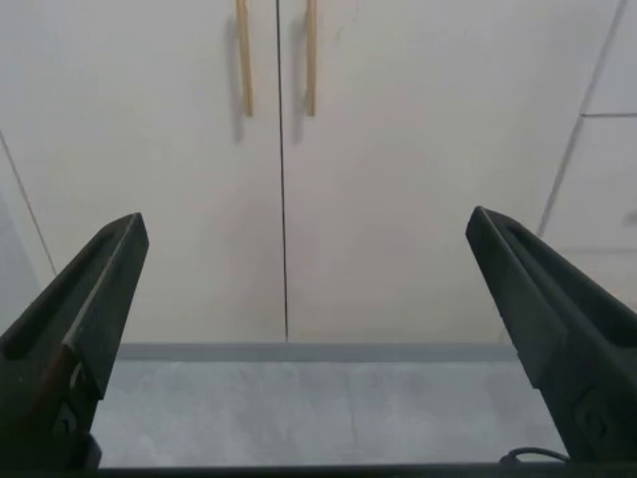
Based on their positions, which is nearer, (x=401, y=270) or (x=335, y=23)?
(x=335, y=23)

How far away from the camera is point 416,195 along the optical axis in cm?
69.0

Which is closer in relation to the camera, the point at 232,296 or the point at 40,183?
the point at 40,183

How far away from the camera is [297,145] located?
630mm

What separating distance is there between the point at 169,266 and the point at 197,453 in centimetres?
36.8

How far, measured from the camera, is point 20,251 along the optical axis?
68.9 centimetres

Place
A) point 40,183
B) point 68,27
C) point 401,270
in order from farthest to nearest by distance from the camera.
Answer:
point 401,270, point 40,183, point 68,27

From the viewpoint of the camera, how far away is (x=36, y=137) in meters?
0.59

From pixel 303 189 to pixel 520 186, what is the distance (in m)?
0.34

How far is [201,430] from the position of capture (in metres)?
0.83

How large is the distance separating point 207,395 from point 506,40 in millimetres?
825

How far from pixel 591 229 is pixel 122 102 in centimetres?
76.2

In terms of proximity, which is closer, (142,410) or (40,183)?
(40,183)

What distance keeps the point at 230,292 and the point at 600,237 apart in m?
0.65

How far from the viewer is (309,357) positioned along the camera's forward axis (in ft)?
3.17

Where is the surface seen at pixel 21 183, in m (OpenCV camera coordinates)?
(-0.470, -0.088, 0.634)

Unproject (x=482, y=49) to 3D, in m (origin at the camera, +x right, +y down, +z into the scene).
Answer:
(0.208, -0.242, 0.570)

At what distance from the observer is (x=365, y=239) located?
2.410 ft

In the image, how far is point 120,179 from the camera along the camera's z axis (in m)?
0.64

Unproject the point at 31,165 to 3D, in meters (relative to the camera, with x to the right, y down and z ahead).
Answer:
(-0.443, -0.114, 0.619)

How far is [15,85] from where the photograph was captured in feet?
1.81

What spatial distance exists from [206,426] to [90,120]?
61.4 centimetres

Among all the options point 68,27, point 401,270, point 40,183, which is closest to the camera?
point 68,27
